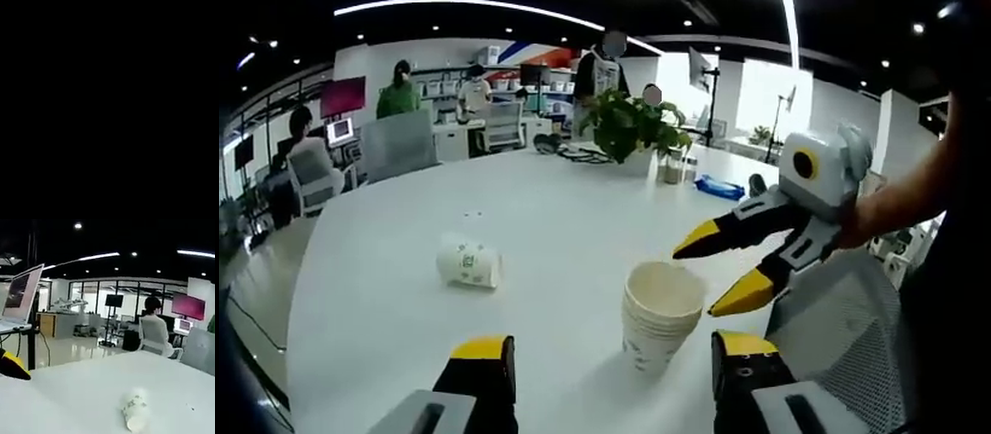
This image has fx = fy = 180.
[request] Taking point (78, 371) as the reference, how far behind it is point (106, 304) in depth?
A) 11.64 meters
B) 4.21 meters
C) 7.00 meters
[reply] B
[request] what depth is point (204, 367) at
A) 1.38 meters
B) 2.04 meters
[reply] A
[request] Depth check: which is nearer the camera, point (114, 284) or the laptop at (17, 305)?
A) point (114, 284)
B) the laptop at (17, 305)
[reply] B
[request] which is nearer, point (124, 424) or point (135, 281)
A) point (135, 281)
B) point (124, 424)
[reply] B
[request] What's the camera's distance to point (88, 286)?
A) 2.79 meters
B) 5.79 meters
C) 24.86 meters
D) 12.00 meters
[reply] B
